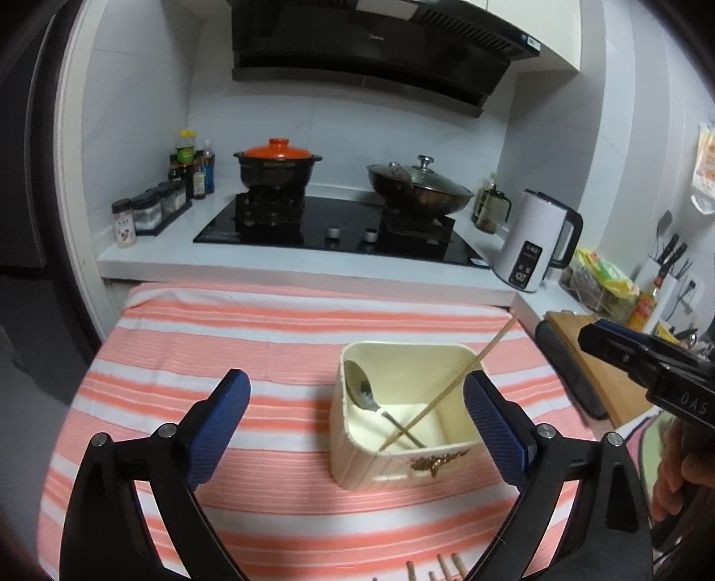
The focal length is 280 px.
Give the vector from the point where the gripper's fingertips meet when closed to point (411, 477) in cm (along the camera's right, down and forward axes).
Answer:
(5.9, 15.5, 10.8)

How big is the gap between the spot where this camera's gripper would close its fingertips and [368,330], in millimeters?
355

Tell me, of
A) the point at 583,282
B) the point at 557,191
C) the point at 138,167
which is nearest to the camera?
the point at 138,167

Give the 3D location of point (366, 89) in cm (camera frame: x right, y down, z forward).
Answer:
(4.1, -73.7, 78.4)

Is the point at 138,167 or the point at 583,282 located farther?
the point at 583,282

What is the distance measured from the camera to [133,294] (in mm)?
429

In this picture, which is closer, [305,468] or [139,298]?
[305,468]

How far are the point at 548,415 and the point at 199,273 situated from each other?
2.300 ft

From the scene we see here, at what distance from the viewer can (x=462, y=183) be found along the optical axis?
3.339ft

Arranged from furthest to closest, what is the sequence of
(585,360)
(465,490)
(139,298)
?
(139,298) → (585,360) → (465,490)

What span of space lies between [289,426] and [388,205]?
69.1 cm

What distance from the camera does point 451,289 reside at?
575mm

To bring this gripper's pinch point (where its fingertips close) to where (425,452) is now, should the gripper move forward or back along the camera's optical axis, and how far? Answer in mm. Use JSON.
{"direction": "forward", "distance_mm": 63}

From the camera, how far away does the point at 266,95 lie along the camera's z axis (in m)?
0.754

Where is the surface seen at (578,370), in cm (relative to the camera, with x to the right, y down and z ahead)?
(42.5, 14.3, 38.2)

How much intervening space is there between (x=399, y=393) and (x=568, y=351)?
0.376 m

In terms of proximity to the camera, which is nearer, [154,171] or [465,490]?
[465,490]

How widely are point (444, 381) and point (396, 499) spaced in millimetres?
162

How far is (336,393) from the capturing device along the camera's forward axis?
0.267m

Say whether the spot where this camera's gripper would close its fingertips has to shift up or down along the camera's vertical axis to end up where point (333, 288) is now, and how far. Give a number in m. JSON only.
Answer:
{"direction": "up", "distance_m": 0.048}

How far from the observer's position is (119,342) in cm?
34.4

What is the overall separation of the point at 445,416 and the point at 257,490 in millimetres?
257

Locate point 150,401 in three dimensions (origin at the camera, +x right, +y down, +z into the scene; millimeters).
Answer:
(-282, 146, 283)

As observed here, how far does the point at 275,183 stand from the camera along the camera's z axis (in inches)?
25.62

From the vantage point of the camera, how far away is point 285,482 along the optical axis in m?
0.251

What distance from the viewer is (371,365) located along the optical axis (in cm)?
30.7

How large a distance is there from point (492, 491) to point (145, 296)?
2.196ft
